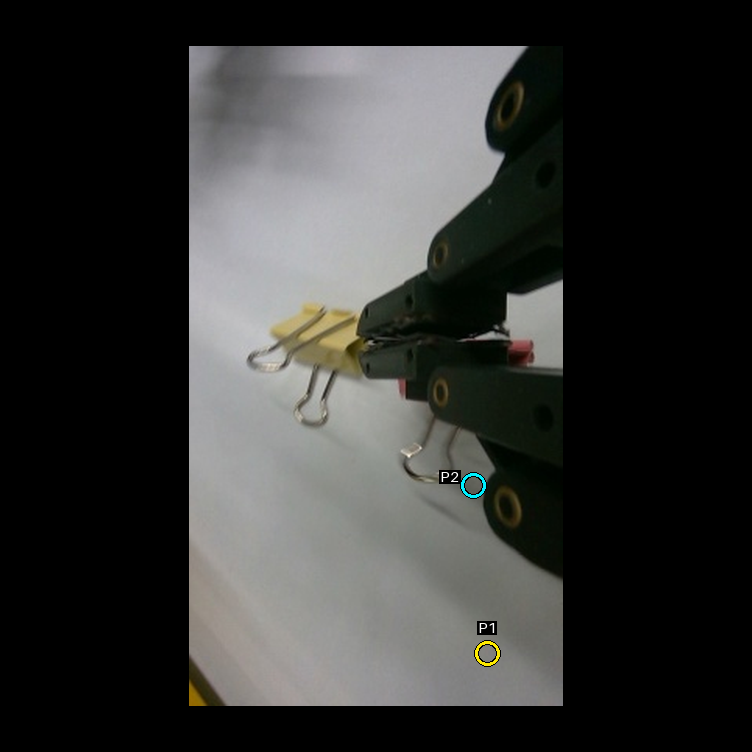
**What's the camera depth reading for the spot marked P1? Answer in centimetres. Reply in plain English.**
I'd estimate 10.9 cm.

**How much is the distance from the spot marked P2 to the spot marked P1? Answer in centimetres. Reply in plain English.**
Best guess: 5.2 cm.

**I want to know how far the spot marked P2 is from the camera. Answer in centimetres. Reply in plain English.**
The depth is 12.3 cm.

